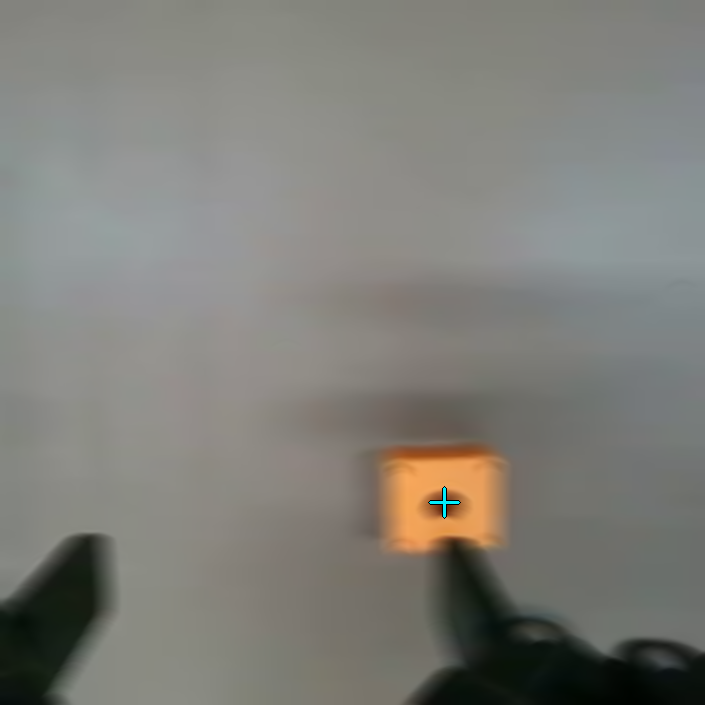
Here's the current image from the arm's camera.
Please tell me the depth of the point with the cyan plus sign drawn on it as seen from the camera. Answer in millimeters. The distance from the camera to the point with the cyan plus sign drawn on it is 418 mm.
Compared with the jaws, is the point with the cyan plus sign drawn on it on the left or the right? To bring the tool in line with the point with the cyan plus sign drawn on it, nudge it right.
